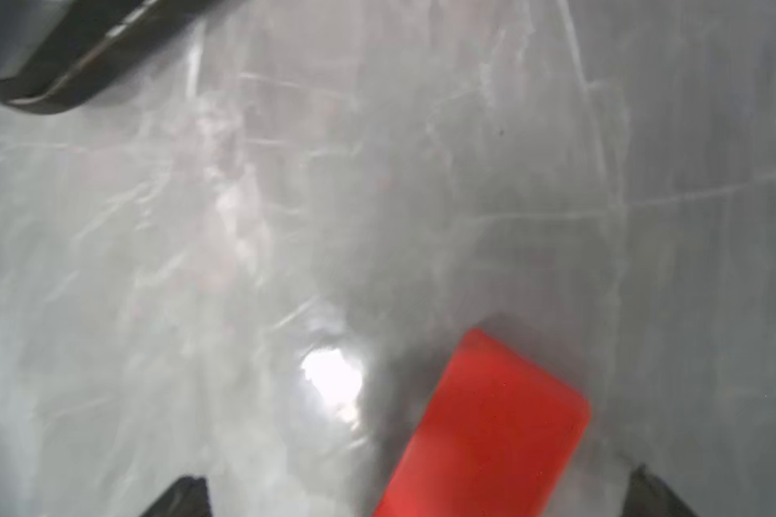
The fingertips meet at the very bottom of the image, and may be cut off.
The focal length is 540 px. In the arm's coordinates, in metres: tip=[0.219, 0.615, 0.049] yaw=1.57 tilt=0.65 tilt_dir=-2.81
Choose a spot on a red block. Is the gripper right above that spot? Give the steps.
Red block: pixel (491, 446)
Going straight down, the gripper lands at: (414, 478)
Gap right in the image ≈ 0.016 m
Gap up in the image ≈ 0.007 m
Image right, in the arm's axes = (cos(yaw), sin(yaw)) = (cos(1.57), sin(1.57)) = (0.001, 1.000)
Image up, in the arm's axes = (-sin(yaw), cos(yaw)) = (-1.000, 0.001)
Move = gap right × image right + gap up × image up = 0.016 × (0.001, 1.000) + 0.007 × (-1.000, 0.001) = (-0.007, 0.016) m
New position = tip + move = (0.219, 0.615) + (-0.007, 0.016) = (0.212, 0.631) m
Distance to move = √((-0.007)² + 0.016²) = 0.017 m
Lined up (within 0.02 m)? 0.017 < 0.02, so yes
